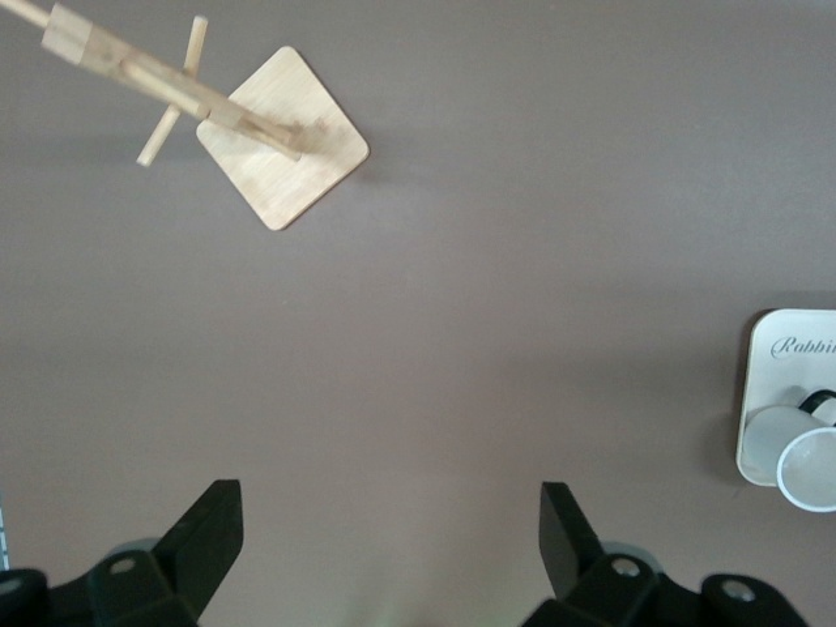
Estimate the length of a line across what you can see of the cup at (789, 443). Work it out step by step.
Actual span ≈ 10.7 cm
Endpoints: (789, 406), (789, 499)
Apparent span = 499 − 406 = 93 px
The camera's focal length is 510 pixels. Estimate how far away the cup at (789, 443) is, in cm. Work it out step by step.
Depth = focal length × actual span / apparent span = 510 × 10.7 / 93 = 58.7 cm
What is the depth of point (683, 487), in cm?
64.0
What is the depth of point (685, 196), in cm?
58.6
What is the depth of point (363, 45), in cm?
59.6
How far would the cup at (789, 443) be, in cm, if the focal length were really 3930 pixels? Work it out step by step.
Depth = focal length × actual span / apparent span = 3930 × 10.7 / 93 = 452.2 cm
